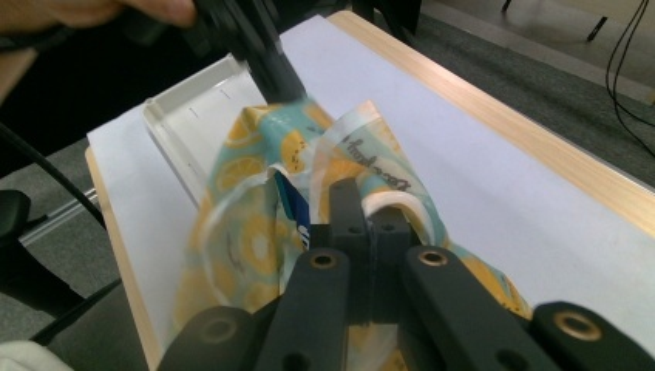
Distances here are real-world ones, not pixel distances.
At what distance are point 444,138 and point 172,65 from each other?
104.3 centimetres

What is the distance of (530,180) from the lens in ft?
1.377

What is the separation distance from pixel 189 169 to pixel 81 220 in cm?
118.9

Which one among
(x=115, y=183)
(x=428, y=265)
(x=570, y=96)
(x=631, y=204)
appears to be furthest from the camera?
(x=570, y=96)

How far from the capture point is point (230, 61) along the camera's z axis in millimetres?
611

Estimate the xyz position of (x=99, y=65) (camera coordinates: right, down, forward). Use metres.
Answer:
(-0.730, -0.383, 1.070)

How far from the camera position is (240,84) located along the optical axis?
1.992ft

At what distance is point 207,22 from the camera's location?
0.771 ft

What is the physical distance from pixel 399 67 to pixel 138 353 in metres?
0.595

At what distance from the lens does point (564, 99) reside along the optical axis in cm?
134.4

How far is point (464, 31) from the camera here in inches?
65.92

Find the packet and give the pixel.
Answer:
(294, 209)

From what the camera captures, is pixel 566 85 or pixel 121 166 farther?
pixel 566 85

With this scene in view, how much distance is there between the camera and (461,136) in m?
0.472

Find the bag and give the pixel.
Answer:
(255,201)

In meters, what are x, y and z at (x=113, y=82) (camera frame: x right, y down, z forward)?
(-0.719, -0.345, 1.124)

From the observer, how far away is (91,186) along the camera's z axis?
4.805 feet

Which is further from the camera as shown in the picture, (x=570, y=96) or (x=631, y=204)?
(x=570, y=96)

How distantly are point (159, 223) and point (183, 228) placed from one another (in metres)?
0.040
